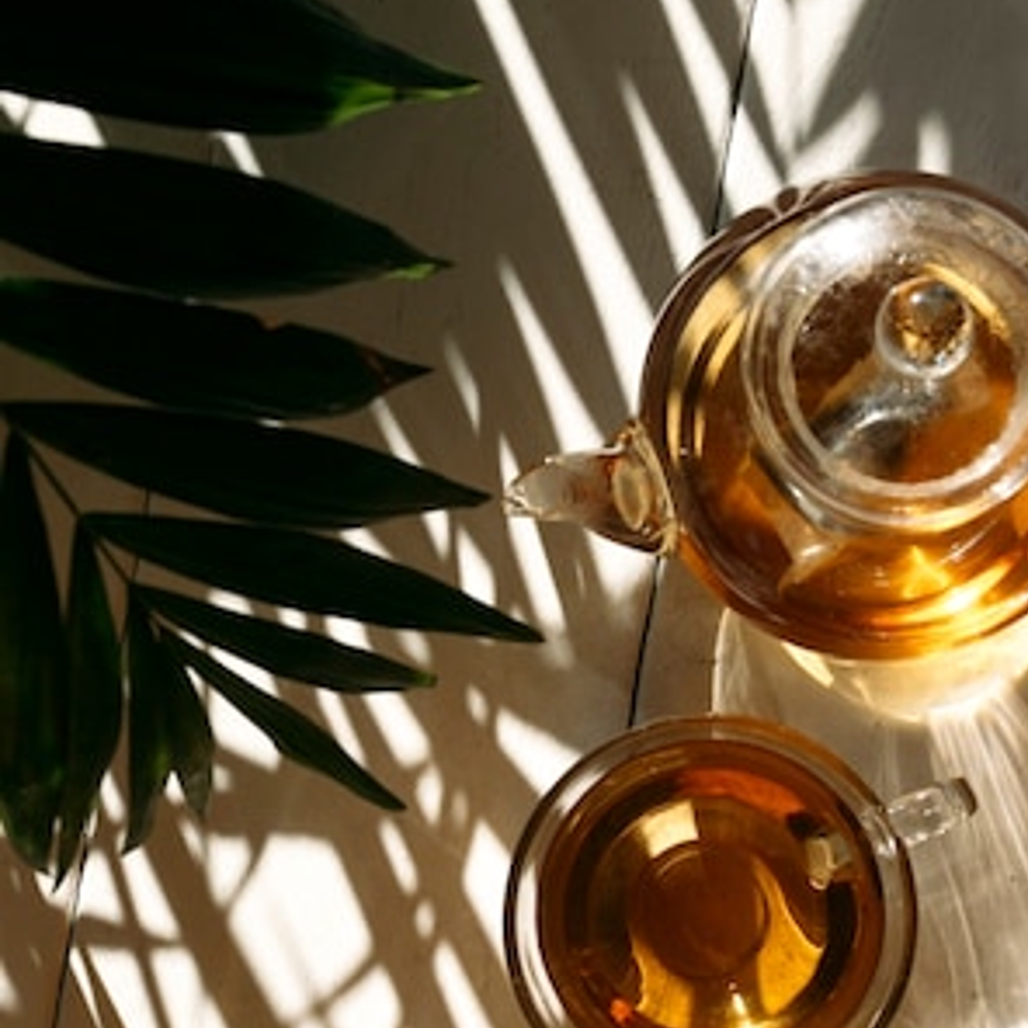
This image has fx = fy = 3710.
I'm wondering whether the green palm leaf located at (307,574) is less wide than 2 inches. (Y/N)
Y
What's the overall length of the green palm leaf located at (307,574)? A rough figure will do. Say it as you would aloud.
four inches
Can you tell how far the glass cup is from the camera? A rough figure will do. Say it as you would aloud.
thirty-seven inches
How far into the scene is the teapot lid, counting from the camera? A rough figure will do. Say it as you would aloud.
thirty-four inches
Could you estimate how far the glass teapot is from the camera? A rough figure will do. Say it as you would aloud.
thirty-five inches
